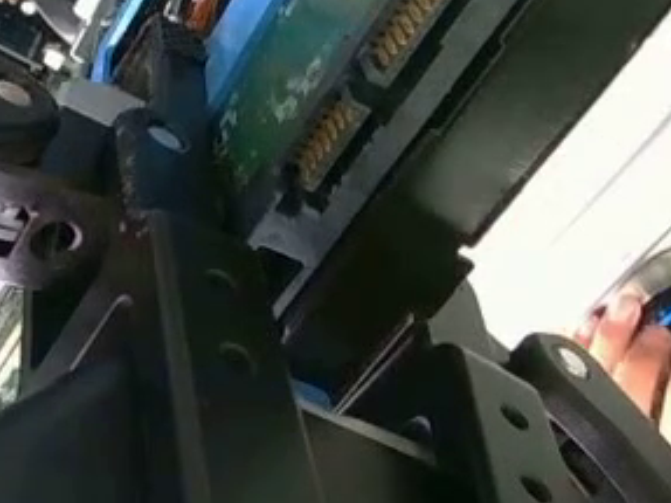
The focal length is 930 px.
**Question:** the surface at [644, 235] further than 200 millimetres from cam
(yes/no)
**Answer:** yes

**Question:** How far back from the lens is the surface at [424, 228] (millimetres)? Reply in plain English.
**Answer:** The surface at [424, 228] sits 112 millimetres from the camera.

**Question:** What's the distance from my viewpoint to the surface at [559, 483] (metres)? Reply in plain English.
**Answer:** The depth of the surface at [559, 483] is 0.09 metres.

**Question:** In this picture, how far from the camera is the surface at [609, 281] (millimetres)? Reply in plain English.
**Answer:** From where the picture was taken, the surface at [609, 281] is about 472 millimetres away.

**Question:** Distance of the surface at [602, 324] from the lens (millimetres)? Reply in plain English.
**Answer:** The surface at [602, 324] appears at a camera distance of 465 millimetres.

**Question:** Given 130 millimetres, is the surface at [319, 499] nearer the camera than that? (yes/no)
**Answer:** yes

